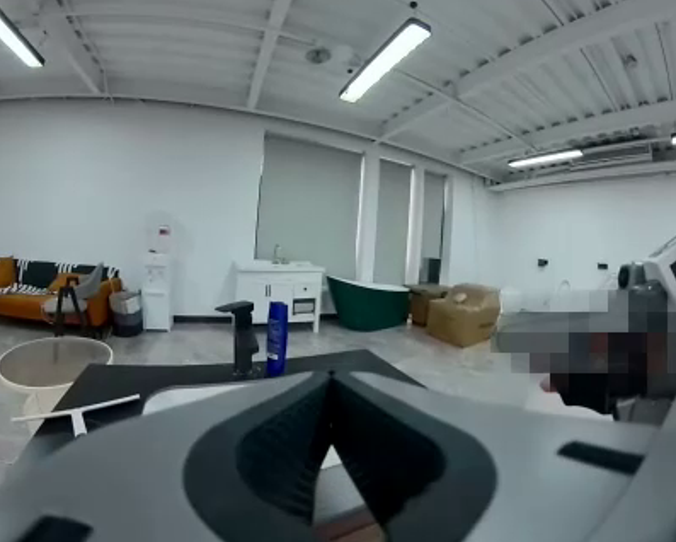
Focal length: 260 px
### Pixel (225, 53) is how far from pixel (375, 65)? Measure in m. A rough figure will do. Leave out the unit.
1.4

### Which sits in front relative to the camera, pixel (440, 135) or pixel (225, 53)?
pixel (225, 53)

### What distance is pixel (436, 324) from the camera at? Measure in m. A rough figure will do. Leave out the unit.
3.1

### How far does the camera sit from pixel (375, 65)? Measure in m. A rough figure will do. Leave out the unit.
1.6

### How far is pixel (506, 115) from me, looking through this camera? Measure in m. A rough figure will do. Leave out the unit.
2.5

